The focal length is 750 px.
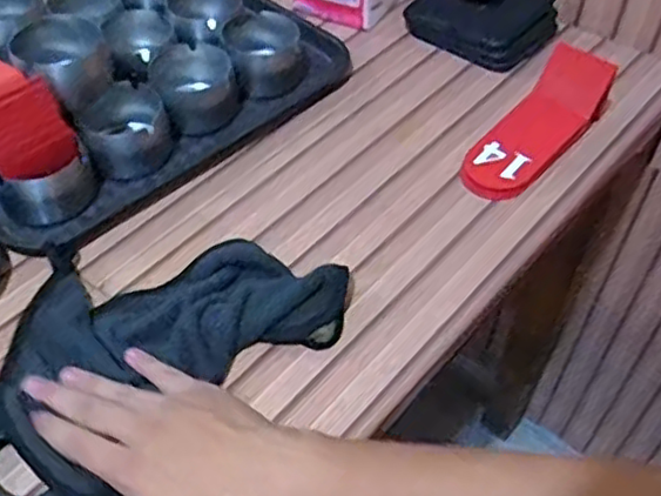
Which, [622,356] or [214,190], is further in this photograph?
[622,356]

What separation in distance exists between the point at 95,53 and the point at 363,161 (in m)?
0.262

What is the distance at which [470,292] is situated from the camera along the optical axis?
0.600 m

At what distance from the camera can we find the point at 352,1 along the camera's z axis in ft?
2.678

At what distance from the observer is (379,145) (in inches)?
28.09

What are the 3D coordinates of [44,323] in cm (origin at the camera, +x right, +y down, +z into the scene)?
(-21.2, 5.6, 53.7)

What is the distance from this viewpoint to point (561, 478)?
0.411 metres

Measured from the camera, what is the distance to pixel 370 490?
16.17 inches

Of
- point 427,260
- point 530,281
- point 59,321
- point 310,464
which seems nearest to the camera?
point 310,464

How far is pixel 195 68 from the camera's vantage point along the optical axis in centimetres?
73.1

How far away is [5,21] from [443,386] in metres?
0.936

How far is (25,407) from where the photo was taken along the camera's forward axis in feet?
1.529

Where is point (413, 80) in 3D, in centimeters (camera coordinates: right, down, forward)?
(8.5, -17.3, 78.4)

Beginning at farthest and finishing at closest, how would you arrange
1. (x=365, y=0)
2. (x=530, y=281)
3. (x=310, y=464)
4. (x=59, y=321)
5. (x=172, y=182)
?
(x=530, y=281)
(x=365, y=0)
(x=172, y=182)
(x=59, y=321)
(x=310, y=464)

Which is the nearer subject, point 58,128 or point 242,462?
point 242,462

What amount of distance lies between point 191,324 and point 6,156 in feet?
0.706

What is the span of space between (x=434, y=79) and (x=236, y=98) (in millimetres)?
211

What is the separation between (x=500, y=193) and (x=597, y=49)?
0.277m

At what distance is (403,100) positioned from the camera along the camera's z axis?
75.8cm

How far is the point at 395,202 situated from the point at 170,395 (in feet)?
0.911

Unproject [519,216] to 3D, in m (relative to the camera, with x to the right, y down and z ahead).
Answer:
(0.161, -0.026, 0.651)

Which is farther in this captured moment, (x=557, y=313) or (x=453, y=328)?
(x=557, y=313)

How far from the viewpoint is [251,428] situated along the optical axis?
442 millimetres
